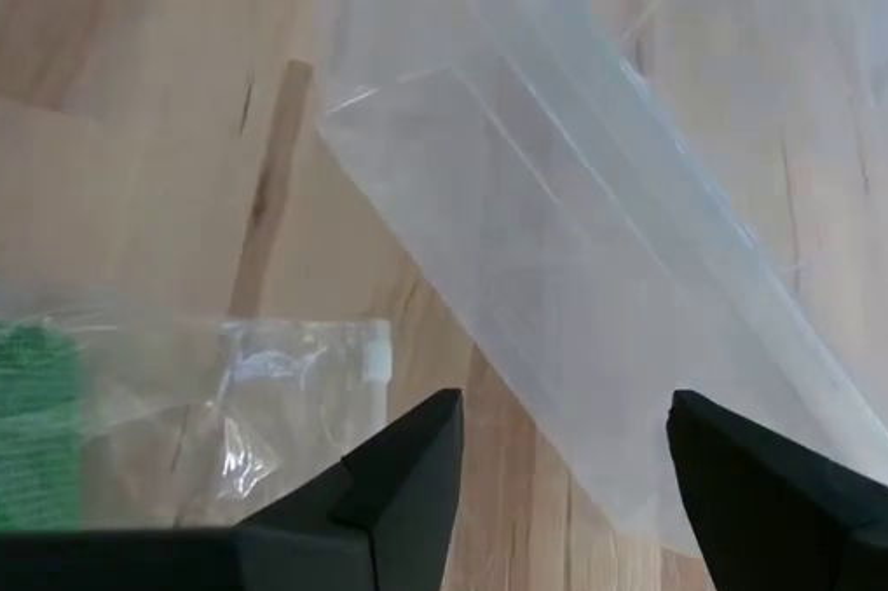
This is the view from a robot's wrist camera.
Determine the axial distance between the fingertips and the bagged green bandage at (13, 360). About 4.8 centimetres
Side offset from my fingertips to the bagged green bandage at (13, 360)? Left 15.3 centimetres
